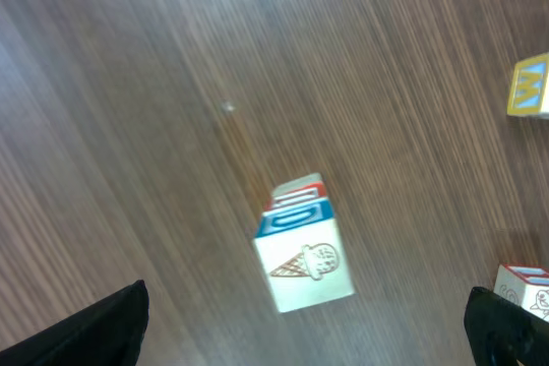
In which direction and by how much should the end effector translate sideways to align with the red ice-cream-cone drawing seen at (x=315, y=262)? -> Right: 0.3cm
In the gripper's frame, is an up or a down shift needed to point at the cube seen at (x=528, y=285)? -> Down
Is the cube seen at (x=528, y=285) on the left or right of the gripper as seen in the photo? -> Right
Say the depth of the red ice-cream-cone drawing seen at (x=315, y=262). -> 11.5cm
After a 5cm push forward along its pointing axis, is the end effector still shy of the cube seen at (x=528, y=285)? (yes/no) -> Yes
